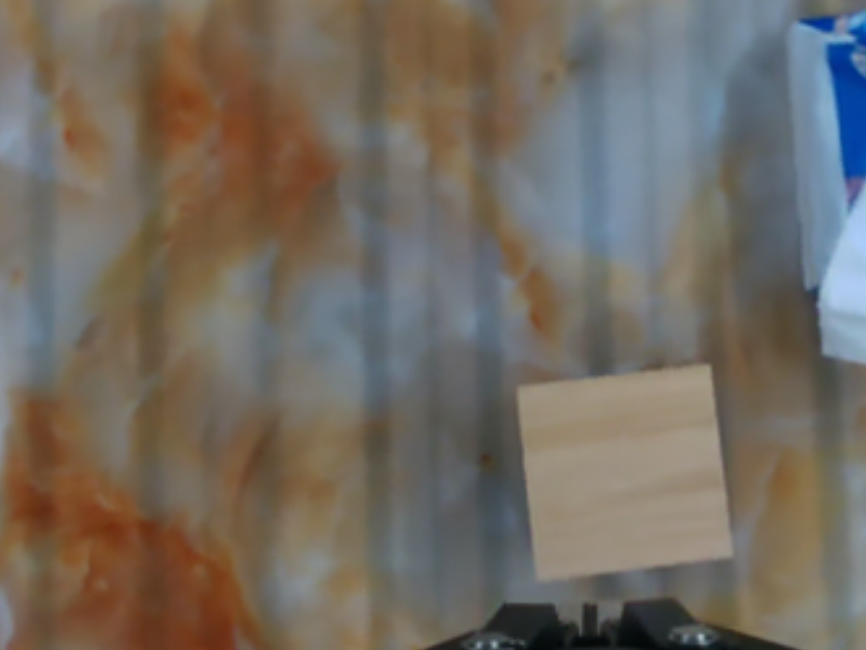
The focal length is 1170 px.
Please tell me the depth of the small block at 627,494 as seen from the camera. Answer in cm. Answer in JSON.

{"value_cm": 35.9}

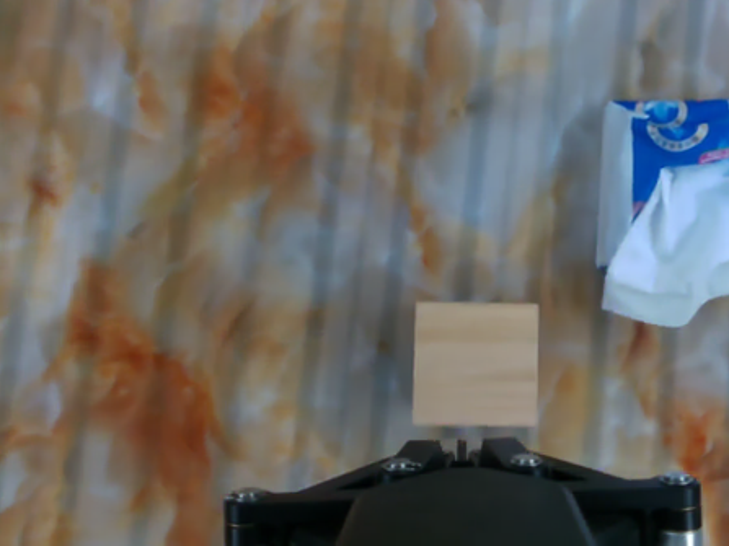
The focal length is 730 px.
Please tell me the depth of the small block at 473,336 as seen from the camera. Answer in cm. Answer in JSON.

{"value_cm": 35.8}

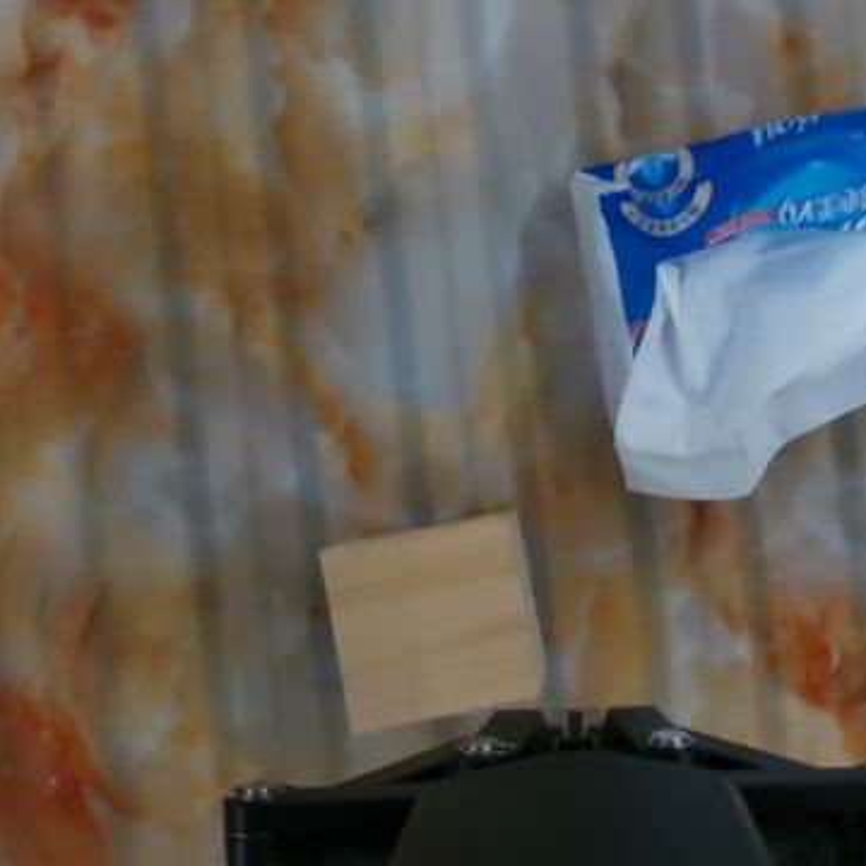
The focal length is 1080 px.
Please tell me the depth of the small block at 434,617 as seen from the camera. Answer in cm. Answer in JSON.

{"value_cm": 34.4}

